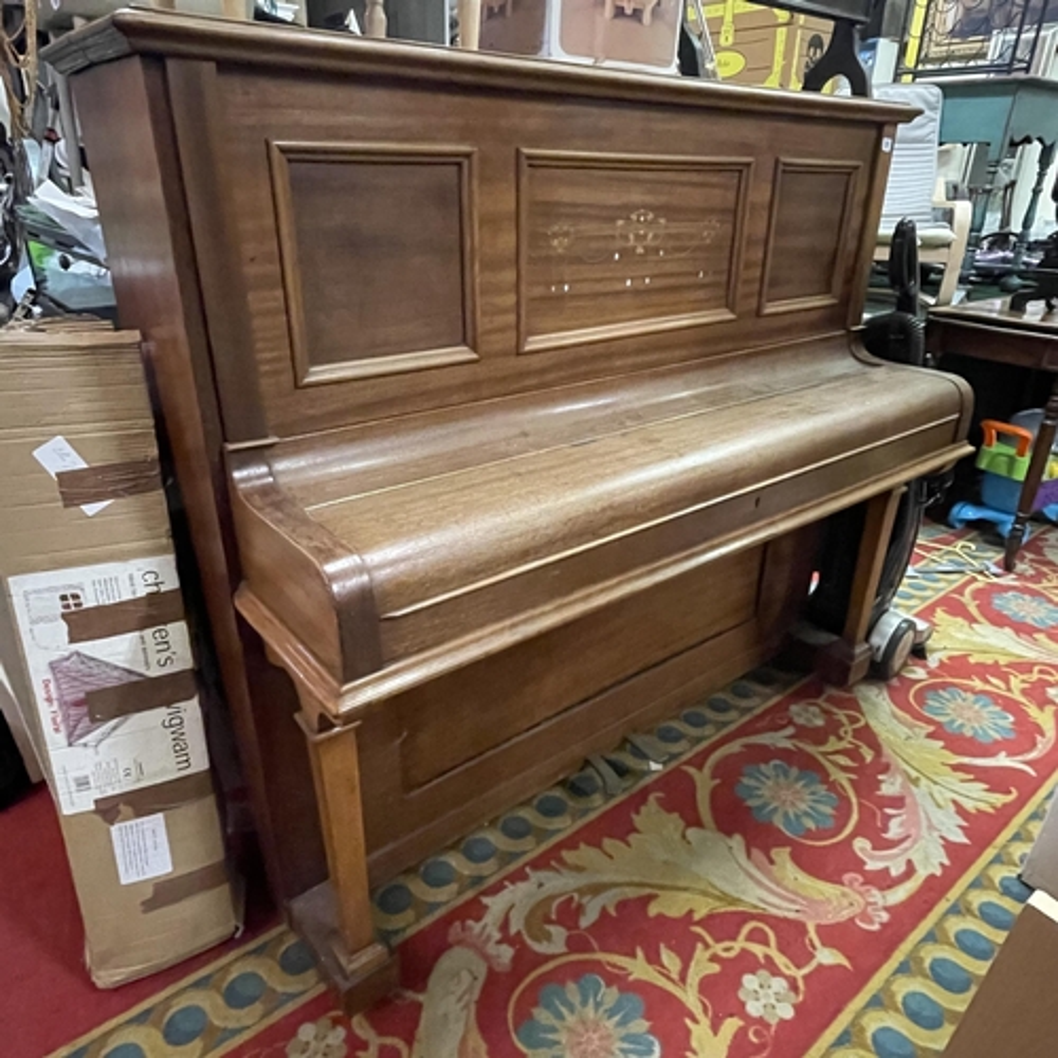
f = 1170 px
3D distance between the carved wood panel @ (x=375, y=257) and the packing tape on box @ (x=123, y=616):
0.73m.
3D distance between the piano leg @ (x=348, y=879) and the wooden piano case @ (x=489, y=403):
0.87m.
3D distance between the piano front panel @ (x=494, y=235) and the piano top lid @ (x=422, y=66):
0.31m.
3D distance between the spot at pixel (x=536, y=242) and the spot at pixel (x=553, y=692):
0.98m.
